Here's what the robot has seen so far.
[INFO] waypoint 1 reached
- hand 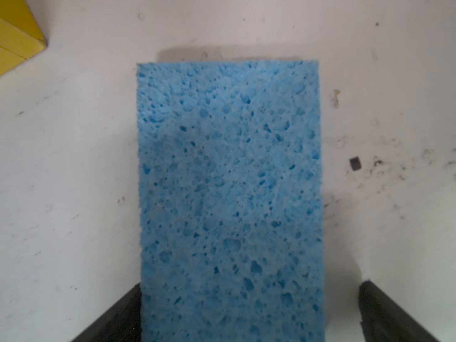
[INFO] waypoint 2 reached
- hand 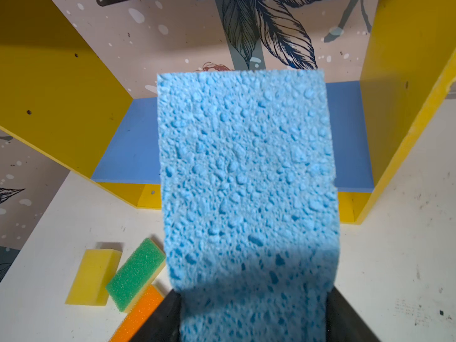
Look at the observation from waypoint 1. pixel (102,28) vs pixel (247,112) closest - pixel (247,112)
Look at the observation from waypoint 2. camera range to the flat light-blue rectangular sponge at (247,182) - 81 millimetres
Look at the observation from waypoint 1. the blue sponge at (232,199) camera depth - 82 millimetres
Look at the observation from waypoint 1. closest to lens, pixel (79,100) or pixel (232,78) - pixel (232,78)
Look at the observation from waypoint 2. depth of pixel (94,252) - 498 millimetres
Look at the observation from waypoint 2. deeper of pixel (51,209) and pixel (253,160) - pixel (51,209)
